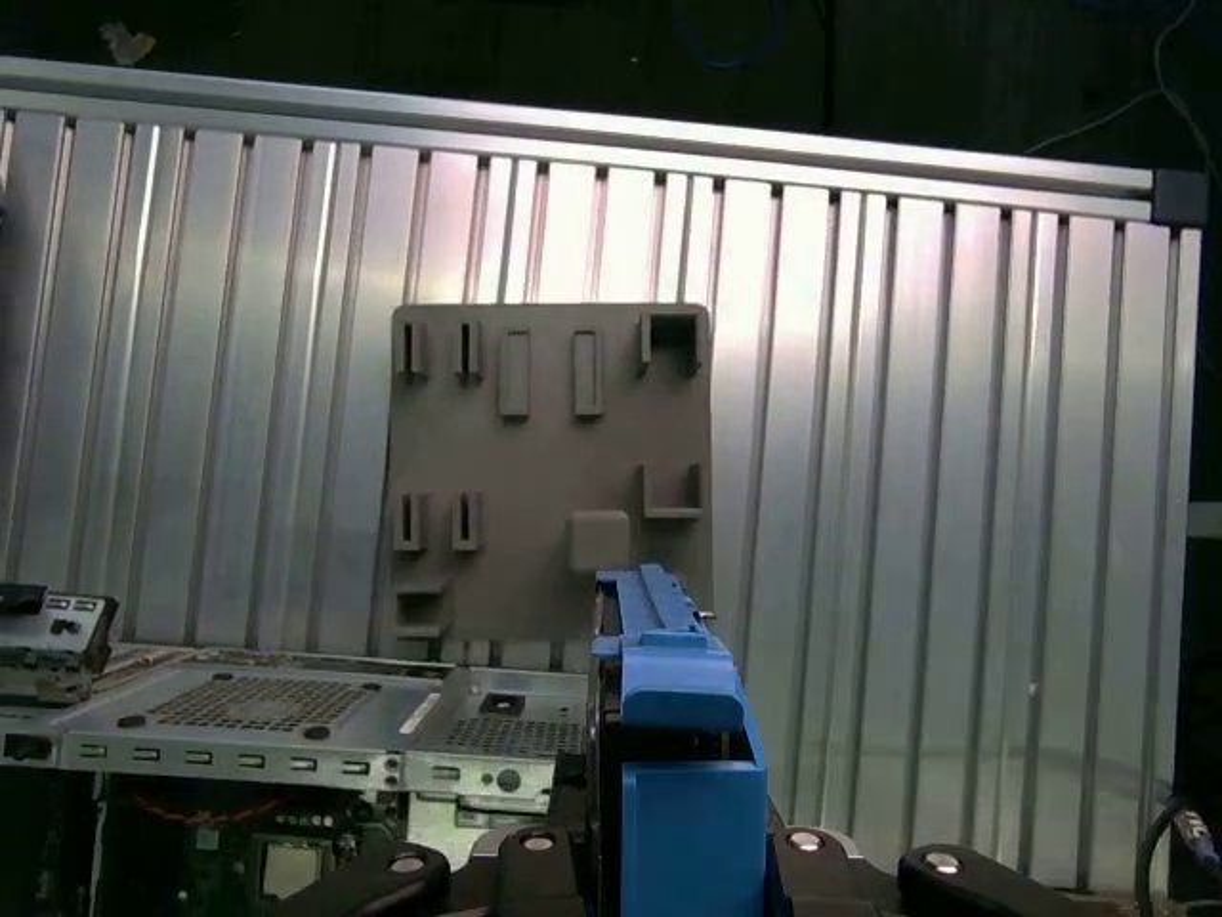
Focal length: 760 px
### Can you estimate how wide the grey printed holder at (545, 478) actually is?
About 209 mm

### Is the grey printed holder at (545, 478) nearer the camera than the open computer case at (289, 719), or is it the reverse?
The open computer case

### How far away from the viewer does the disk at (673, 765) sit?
About 108 mm

